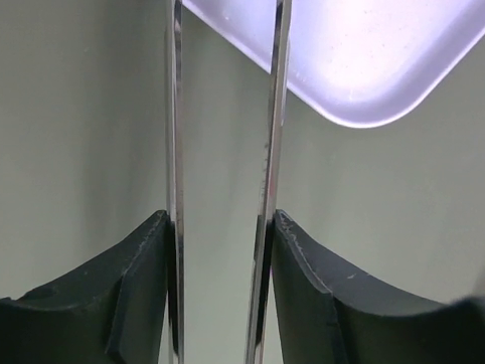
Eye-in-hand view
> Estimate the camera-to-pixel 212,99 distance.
Close to 19.6cm.
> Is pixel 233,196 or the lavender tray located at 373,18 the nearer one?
The lavender tray located at 373,18 is nearer.
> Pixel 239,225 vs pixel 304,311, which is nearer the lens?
Pixel 304,311 sits closer.
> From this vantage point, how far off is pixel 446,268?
24.8cm.
